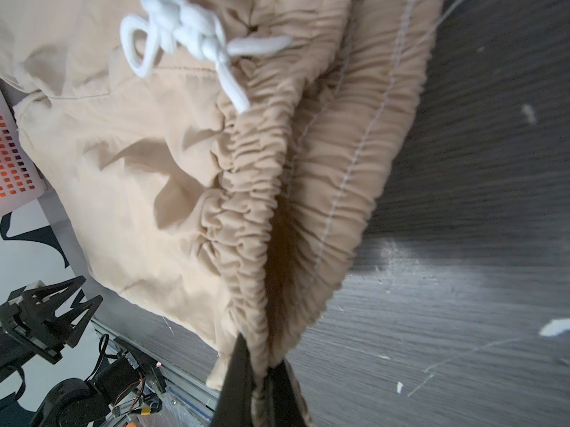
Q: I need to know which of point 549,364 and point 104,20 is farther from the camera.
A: Point 104,20, by depth.
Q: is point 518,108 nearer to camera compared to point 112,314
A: yes
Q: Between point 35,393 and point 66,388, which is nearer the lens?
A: Point 66,388 is the nearer one.
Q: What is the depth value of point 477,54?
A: Somewhere near 8.1 cm.
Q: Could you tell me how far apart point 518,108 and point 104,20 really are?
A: approx 21.7 cm
